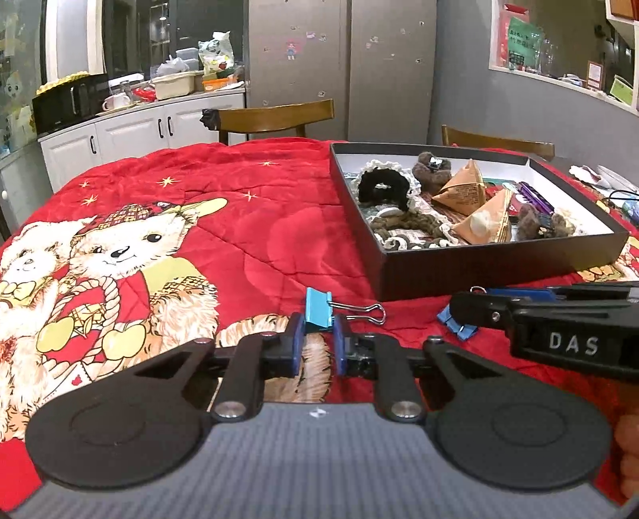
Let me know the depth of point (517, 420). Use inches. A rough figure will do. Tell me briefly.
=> In camera coordinates, point (517, 420) has a depth of 2 in.
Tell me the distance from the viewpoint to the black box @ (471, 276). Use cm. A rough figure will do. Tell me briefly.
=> In this image, the depth of the black box @ (471, 276) is roughly 19 cm.
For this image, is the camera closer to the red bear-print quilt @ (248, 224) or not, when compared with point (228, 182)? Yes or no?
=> yes
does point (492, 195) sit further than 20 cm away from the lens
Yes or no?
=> yes
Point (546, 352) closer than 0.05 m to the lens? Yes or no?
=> no
